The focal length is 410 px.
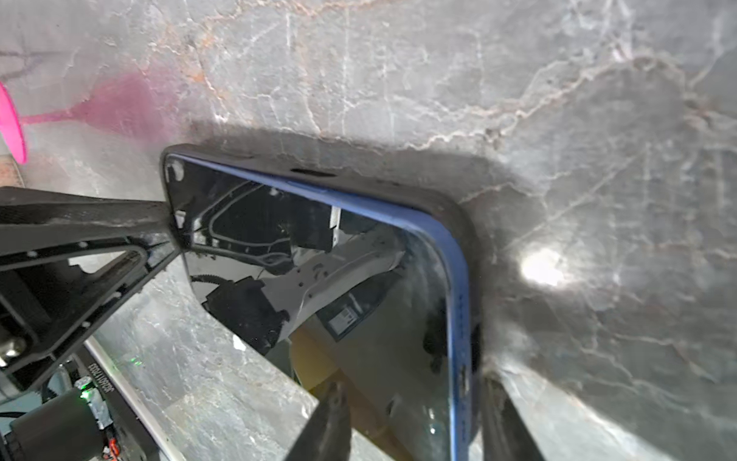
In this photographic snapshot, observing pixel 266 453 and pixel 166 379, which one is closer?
pixel 266 453

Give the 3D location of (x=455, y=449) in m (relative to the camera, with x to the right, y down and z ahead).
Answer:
(0.022, 0.050, 0.108)

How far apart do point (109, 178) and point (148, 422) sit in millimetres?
216

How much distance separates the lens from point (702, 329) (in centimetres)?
7.5

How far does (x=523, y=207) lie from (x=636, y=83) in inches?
1.31

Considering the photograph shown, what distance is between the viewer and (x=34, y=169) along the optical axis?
1.354 feet

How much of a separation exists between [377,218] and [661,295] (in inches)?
2.39

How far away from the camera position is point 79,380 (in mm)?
453

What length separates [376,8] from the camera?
0.10 metres

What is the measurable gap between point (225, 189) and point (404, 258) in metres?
0.08

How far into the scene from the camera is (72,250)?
0.18m

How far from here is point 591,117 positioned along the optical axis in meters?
0.07

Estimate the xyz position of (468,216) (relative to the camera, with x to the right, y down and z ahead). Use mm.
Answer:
(25, -4, 102)

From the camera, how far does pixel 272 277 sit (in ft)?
0.47

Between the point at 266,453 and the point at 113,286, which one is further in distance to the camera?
the point at 266,453

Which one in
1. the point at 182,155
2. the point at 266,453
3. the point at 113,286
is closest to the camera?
the point at 182,155

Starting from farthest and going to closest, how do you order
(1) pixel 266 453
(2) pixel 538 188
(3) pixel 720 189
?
(1) pixel 266 453, (2) pixel 538 188, (3) pixel 720 189

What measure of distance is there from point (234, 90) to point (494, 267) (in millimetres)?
111

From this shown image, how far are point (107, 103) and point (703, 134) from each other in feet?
0.90

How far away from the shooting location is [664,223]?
7.2 centimetres

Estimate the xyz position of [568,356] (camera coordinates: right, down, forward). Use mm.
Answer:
(47, 27, 96)

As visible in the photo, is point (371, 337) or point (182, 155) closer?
point (371, 337)

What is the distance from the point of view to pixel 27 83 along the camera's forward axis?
34.1 cm
